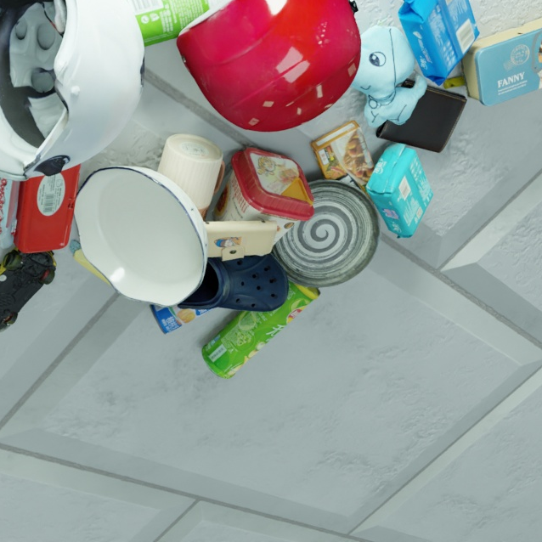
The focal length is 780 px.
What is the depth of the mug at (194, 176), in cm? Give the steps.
Edge pixels: (173, 134), (204, 219)
True size ~ 12.3 cm
Apparent size = sqrt((204 - 173)**2 + (219 - 134)**2) = 90 px
Depth = focal length * true size / apparent size = 780 * 12.3 / 90 = 106.6 cm
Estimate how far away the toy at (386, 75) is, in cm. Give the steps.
Edge pixels: (378, 25), (378, 127)
True size ~ 14.2 cm
Apparent size = 127 - 25 = 102 px
Depth = focal length * true size / apparent size = 780 * 14.2 / 102 = 108.6 cm
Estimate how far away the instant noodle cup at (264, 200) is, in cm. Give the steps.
Edge pixels: (225, 182), (313, 211)
True size ~ 13.3 cm
Apparent size = sqrt((313 - 225)**2 + (211 - 182)**2) = 93 px
Depth = focal length * true size / apparent size = 780 * 13.3 / 93 = 111.5 cm
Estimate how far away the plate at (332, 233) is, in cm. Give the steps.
Edge pixels: (358, 188), (302, 286)
True size ~ 17.3 cm
Apparent size = sqrt((358 - 302)**2 + (286 - 188)**2) = 113 px
Depth = focal length * true size / apparent size = 780 * 17.3 / 113 = 119.4 cm
